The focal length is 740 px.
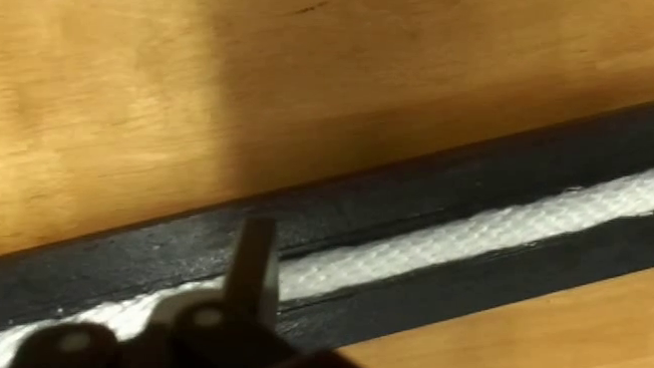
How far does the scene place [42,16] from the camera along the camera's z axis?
1.058 feet

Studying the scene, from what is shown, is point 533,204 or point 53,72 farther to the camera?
point 53,72

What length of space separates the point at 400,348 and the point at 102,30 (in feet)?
0.674

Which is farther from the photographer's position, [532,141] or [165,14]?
[165,14]

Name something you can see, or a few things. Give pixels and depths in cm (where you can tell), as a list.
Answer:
- rope (530,223)
- bar (499,162): 29.4 cm

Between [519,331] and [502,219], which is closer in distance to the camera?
[502,219]

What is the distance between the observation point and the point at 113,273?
0.288 meters

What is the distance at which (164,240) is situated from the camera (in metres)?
0.288

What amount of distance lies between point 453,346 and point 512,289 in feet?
0.249

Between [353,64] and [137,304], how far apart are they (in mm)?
142

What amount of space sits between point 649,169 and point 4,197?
11.05 inches

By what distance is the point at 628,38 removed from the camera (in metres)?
0.346

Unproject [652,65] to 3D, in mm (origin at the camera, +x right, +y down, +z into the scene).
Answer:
(157, -57, 350)

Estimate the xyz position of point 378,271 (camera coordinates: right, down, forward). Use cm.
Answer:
(2.1, 3.5, 29.7)

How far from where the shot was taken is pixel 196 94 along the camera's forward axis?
0.334 metres

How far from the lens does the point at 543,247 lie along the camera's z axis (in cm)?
30.2

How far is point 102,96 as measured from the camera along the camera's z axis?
331 millimetres

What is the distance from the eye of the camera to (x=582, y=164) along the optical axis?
298mm
